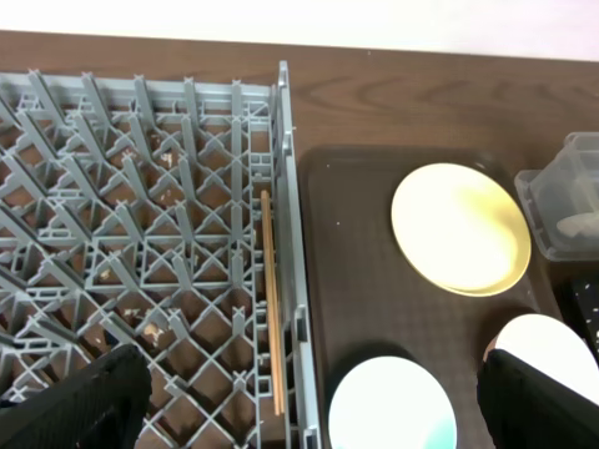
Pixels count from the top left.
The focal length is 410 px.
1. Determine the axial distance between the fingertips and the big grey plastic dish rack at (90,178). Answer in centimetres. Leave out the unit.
33.2
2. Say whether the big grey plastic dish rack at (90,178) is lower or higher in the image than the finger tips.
higher
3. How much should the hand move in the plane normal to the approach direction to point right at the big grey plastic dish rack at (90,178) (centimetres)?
23.6 to the left, 7.2 down
